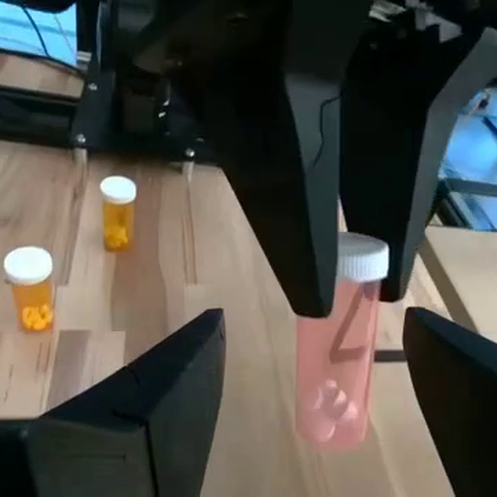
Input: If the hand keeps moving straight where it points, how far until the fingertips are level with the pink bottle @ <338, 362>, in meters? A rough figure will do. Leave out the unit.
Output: 0.01
